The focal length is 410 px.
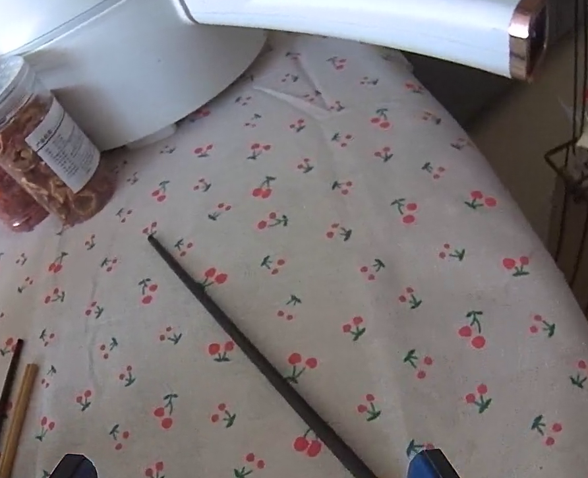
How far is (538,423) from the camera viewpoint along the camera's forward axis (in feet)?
0.558

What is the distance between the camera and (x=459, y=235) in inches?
9.37

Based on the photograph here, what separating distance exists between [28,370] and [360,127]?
0.258m

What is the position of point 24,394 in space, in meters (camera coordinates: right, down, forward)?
(-0.162, 0.089, 0.248)

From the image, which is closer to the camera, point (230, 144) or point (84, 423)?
point (84, 423)

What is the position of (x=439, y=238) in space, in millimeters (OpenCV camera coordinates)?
(74, -2, 240)

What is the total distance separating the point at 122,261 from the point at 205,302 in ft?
0.251

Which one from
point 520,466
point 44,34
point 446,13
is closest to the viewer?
point 520,466

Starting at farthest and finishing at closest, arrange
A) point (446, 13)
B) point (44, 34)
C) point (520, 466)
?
point (44, 34)
point (446, 13)
point (520, 466)

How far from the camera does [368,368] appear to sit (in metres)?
0.209

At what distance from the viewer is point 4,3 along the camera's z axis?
0.769 ft

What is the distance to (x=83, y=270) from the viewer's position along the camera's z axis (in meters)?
0.298

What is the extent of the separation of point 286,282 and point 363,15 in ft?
0.458

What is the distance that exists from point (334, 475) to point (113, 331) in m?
0.151

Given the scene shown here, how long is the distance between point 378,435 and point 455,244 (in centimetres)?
10.2

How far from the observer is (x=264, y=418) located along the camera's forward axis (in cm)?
20.7

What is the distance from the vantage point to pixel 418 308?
22.0 cm

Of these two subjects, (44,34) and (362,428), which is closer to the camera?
(362,428)

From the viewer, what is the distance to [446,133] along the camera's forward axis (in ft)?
0.937

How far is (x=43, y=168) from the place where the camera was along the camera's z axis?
287mm

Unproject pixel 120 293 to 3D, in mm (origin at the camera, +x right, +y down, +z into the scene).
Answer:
(-103, 31, 277)

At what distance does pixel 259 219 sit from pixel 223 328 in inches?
2.80

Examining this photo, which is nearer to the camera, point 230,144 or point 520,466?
point 520,466
